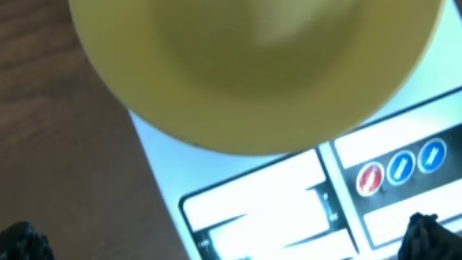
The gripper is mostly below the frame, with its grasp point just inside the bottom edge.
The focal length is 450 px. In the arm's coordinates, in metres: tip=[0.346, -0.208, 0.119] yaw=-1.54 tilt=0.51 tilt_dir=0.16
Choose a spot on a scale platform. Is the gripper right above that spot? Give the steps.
Scale platform: pixel (291, 219)
Going straight down, the gripper lands at: (241, 179)
Offset right in the picture: about 0.022 m
Offset up in the picture: about -0.018 m
Picture right, in the arm's axes = (cos(yaw), sin(yaw)) = (cos(-1.54), sin(-1.54)) = (0.031, -1.000)
Picture up, in the arm's axes = (-sin(yaw), cos(yaw)) = (1.000, 0.031)
Move = offset right * picture right + offset up * picture up = 0.022 * (0.031, -1.000) + (-0.018) * (1.000, 0.031) = (-0.017, -0.023) m
Target = tip + move = (0.346, -0.208) + (-0.017, -0.023) = (0.329, -0.231) m
Distance to move = sqrt((-0.017)^2 + (-0.023)^2) = 0.029 m
Lined up (within 0.02 m)? 0.029 >= 0.02, so no
